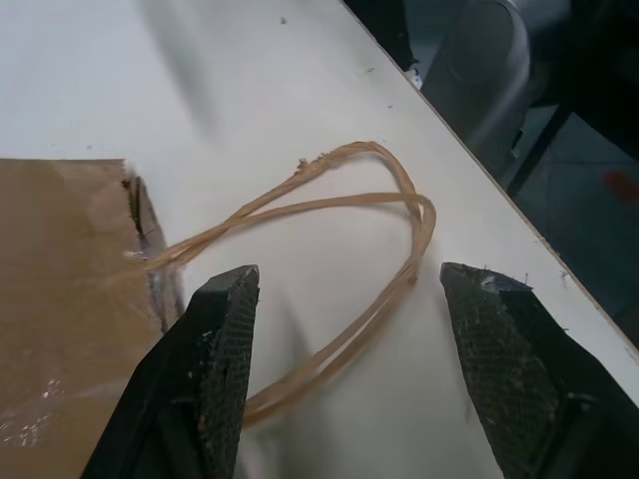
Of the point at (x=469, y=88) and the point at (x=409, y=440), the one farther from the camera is the point at (x=469, y=88).
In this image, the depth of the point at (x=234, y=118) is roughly 17.9 cm.
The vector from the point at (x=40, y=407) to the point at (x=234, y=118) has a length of 13.1 cm.
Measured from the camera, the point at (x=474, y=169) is 13.3 cm away.
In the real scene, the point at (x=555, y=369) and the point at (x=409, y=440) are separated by 5.0 cm, point to point.
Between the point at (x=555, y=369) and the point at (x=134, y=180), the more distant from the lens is the point at (x=134, y=180).
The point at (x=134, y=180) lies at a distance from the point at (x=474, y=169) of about 14.4 cm.
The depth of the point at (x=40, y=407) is 10.4 cm.
